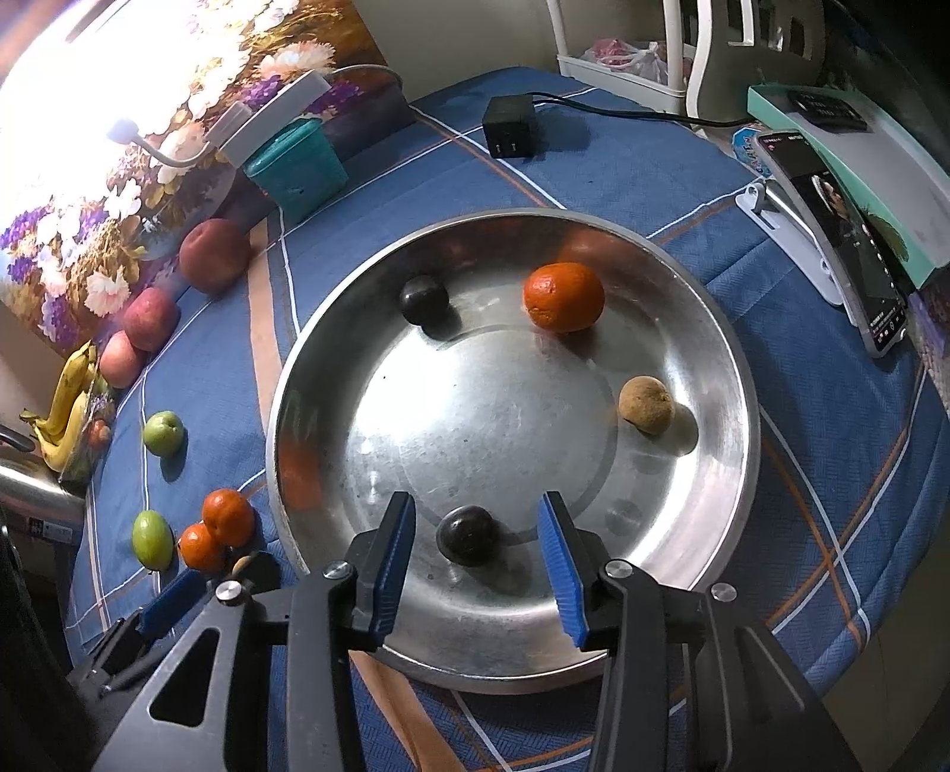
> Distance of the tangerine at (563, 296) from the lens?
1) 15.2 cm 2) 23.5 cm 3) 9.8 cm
1
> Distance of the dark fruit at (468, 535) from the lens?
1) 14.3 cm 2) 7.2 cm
1
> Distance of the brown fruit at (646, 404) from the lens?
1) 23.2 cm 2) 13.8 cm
2
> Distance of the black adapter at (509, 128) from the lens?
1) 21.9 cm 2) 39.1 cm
1
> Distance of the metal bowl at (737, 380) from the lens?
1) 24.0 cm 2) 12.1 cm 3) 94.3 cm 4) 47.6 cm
2
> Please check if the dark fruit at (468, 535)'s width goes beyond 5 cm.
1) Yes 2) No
2
